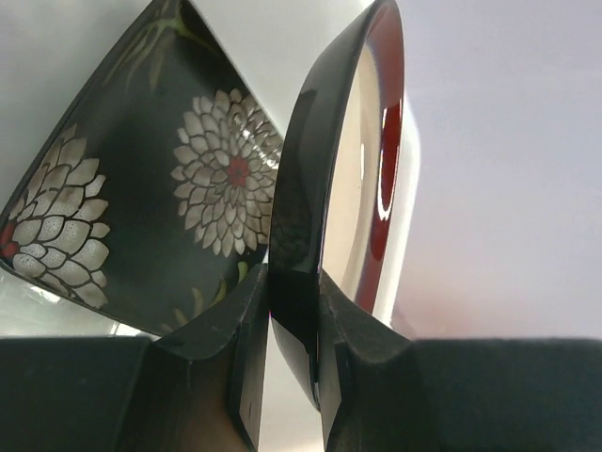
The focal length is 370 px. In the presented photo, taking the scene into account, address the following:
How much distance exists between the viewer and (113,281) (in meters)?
0.218

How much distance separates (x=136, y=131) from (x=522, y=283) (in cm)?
59.6

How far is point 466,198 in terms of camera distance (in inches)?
18.54

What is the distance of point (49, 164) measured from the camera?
0.173m

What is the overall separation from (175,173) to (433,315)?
719 millimetres

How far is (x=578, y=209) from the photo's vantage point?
1.358ft

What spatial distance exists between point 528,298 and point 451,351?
691 mm

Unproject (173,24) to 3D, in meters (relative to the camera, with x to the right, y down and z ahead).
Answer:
(-0.073, -0.126, 0.224)

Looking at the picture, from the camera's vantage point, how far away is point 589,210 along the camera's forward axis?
1.342ft

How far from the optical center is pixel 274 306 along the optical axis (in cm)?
12.5

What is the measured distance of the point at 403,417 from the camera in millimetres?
43

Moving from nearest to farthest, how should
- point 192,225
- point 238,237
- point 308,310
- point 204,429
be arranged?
point 204,429, point 308,310, point 192,225, point 238,237

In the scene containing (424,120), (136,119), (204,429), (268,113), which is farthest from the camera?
(424,120)

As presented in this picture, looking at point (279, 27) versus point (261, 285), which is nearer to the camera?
point (261, 285)

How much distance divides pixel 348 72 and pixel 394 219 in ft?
0.866

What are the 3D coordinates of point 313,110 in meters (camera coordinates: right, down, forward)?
(0.007, -0.040, 0.123)

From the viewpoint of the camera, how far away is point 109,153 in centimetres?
21.1

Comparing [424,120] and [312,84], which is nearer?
[312,84]

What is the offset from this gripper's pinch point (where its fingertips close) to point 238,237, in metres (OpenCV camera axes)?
(-0.046, -0.011, 0.166)

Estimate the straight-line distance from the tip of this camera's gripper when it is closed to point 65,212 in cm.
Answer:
12.8

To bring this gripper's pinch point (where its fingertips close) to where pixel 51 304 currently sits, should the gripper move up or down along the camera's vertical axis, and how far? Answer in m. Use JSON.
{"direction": "down", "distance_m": 0.024}

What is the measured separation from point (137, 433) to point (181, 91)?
24.7cm

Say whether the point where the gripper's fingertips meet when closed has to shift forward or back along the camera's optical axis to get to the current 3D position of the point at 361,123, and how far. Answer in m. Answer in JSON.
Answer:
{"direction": "forward", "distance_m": 0.074}

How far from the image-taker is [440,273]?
65.1cm

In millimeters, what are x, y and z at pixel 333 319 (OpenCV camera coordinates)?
(10, 22, 91)

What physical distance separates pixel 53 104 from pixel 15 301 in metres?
0.105

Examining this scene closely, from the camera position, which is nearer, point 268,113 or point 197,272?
point 197,272
